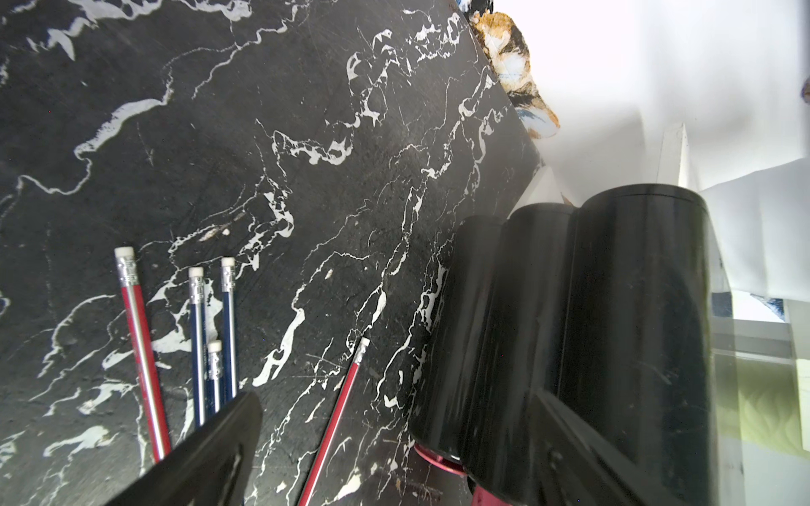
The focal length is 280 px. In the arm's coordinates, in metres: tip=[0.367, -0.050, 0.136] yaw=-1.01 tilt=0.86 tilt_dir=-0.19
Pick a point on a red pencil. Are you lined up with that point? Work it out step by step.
Red pencil: at (125, 254)
Spot straight below the gripper: (282, 346)
Error right in the image ≈ -0.082 m
Error up in the image ≈ 0.054 m
Image right, in the arm's axes = (cos(yaw), sin(yaw)) = (cos(-1.01), sin(-1.01)) = (0.532, -0.847)
Image up, in the arm's axes = (-sin(yaw), cos(yaw)) = (0.847, 0.532)
Move = error right · image right + error up · image up = -0.082 · (0.532, -0.847) + 0.054 · (0.847, 0.532) = (0.002, 0.098) m
Goal = tip + move = (0.367, -0.050) + (0.002, 0.098) = (0.369, 0.048) m
Length of the move = √(0.002² + 0.098²) = 0.098 m
Lined up (within 0.02 m)? 0.098 ≥ 0.02, so no
